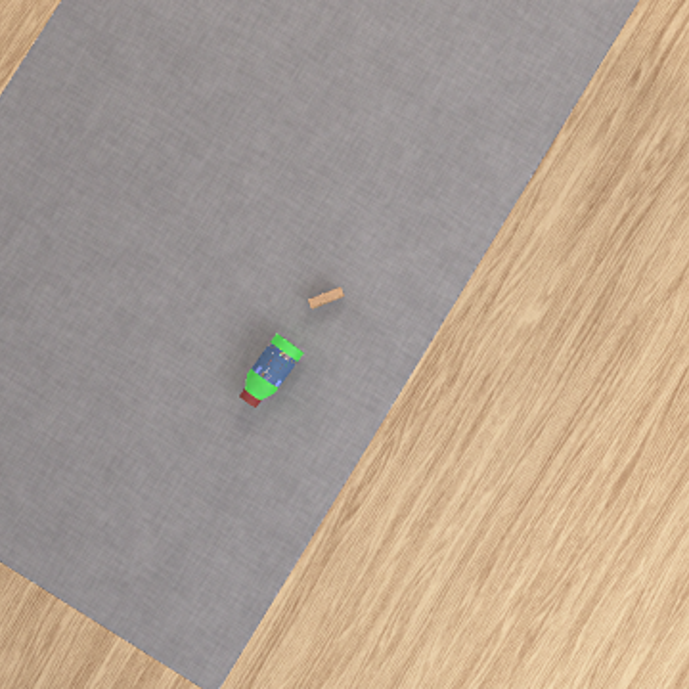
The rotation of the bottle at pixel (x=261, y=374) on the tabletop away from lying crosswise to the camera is 54 deg.
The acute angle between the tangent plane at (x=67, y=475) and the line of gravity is 90 deg.
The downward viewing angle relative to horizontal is 86 deg.
